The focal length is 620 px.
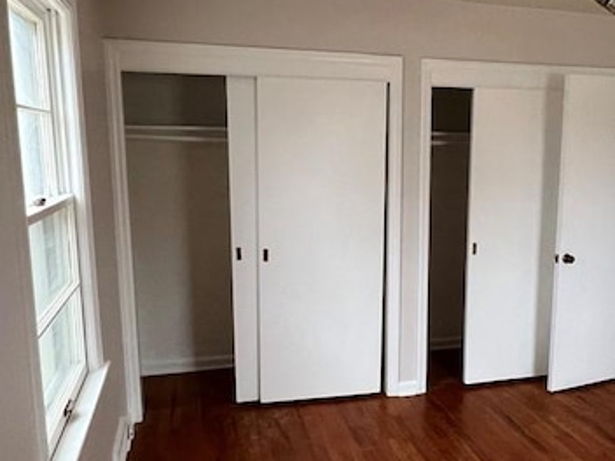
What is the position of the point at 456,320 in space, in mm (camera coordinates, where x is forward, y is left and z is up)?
(4667, -1157, -695)

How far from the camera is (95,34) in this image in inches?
116

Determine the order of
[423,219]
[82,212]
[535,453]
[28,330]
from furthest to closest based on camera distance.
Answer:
[423,219] > [535,453] > [82,212] > [28,330]

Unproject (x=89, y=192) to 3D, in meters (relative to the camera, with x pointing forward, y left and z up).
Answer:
(2.52, 0.83, 0.14)

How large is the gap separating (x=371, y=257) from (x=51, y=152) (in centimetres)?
193

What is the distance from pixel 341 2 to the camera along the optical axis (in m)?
3.42

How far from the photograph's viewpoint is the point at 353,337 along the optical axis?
12.3ft

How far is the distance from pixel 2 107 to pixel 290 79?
86.9 inches

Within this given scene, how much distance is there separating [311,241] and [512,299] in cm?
137

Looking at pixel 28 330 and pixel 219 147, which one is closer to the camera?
pixel 28 330

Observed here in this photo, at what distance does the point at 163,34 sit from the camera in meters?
3.31

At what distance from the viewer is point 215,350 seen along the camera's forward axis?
4395 millimetres

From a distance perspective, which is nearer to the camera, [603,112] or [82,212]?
[82,212]

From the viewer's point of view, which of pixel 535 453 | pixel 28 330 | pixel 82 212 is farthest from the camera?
pixel 535 453

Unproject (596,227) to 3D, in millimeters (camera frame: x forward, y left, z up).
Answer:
(3659, -1784, 17)

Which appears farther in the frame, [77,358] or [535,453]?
[535,453]

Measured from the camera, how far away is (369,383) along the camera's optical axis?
12.5 ft

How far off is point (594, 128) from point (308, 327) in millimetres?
2075

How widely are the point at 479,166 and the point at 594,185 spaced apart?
0.71 meters

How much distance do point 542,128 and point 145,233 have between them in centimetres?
260

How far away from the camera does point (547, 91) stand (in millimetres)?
3695

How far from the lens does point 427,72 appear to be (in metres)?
3.55

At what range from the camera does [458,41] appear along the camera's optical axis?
11.7 feet
